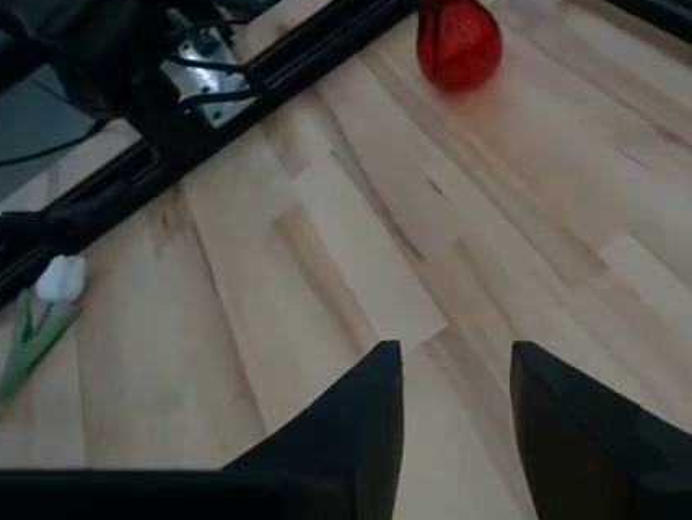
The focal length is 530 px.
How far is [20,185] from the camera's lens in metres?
0.682

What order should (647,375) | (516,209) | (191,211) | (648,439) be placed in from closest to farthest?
(648,439), (647,375), (516,209), (191,211)

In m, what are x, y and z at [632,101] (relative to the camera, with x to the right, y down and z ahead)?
(0.197, -0.109, 0.345)

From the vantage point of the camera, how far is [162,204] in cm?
53.3

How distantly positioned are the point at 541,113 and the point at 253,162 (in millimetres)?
259

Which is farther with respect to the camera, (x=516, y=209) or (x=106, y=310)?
(x=106, y=310)

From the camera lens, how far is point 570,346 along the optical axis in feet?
0.923

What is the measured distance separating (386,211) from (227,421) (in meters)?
0.184

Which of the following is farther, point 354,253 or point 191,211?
point 191,211

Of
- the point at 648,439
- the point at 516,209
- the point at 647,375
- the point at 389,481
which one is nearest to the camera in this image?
the point at 648,439

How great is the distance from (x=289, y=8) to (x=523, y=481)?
0.550m

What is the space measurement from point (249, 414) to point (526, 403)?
0.966 feet

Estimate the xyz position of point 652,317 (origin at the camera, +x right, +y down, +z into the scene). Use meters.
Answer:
(0.165, 0.031, 0.268)

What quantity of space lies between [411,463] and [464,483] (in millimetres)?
33

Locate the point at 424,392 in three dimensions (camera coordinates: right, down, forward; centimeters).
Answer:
(4.7, 7.8, 30.9)

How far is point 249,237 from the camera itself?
45.1 centimetres

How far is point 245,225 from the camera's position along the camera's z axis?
0.462 meters

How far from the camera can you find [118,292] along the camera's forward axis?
0.492 m

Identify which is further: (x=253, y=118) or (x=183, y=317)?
(x=253, y=118)

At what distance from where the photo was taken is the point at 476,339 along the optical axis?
31.0cm

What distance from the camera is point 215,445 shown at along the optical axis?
1.177 ft

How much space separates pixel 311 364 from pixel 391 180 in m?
0.153

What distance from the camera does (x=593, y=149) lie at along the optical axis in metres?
0.340
